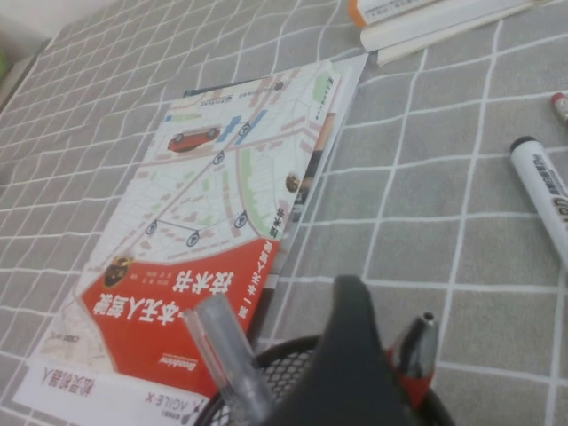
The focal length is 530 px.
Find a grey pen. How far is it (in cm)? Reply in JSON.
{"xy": [228, 352], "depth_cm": 14.7}
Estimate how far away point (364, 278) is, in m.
0.289
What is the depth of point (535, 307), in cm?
23.0
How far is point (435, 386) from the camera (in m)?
0.236
